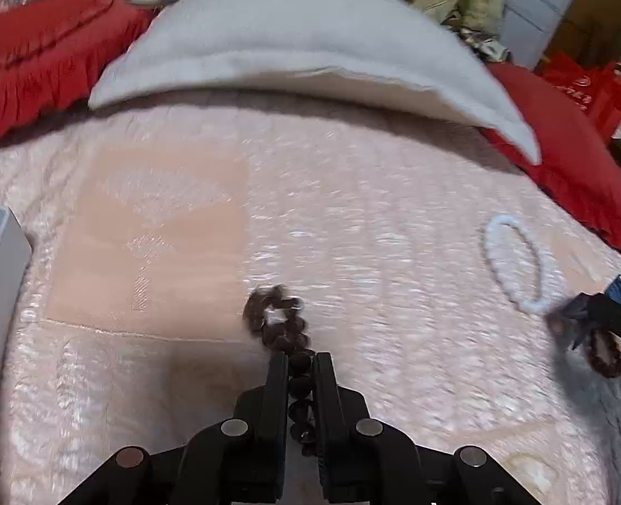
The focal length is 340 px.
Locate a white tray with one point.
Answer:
[0, 309]

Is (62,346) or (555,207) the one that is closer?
(62,346)

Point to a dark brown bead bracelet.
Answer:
(275, 320)

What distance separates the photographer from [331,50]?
23.5cm

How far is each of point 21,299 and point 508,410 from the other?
0.914 feet

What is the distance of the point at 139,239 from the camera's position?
0.543 ft

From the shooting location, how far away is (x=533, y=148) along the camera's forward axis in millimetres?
288

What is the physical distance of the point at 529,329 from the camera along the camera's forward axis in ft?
0.666

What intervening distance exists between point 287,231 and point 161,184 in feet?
0.277

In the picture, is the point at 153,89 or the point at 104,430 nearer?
the point at 104,430

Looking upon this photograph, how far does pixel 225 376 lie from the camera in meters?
0.136

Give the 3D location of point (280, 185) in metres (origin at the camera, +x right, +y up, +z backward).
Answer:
(-0.020, 0.044, -0.217)

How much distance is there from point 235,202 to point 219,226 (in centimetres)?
2.1

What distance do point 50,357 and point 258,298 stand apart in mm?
107

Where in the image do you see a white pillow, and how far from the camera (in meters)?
(302, 40), 0.231 meters

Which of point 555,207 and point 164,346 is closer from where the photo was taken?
point 164,346

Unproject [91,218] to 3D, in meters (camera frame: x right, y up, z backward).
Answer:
(-0.126, 0.022, -0.165)

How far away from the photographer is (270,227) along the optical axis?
19.4 centimetres

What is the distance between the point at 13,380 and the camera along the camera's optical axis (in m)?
0.101

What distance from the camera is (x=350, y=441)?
0.072 m
